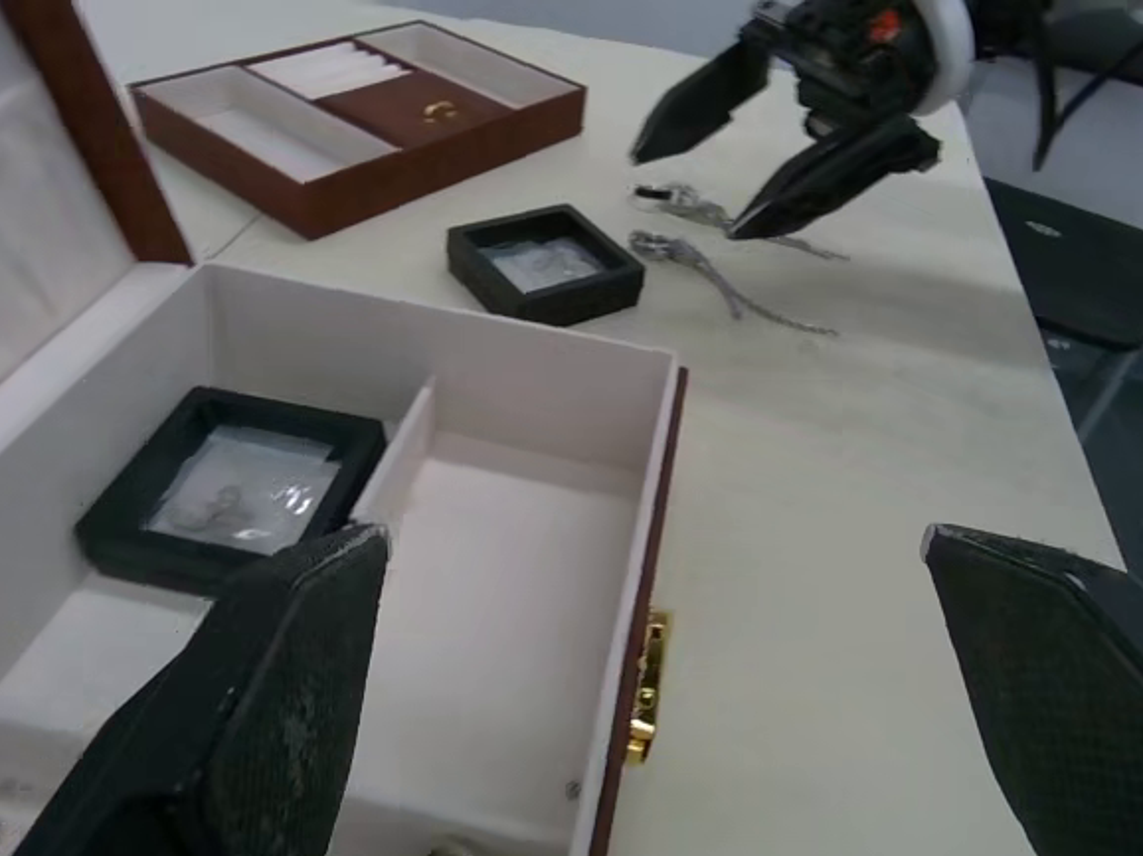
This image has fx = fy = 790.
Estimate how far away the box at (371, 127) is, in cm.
46.2
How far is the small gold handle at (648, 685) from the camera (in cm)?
18.6
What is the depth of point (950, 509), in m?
0.288
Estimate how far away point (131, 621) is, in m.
0.219
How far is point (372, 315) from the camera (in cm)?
25.5
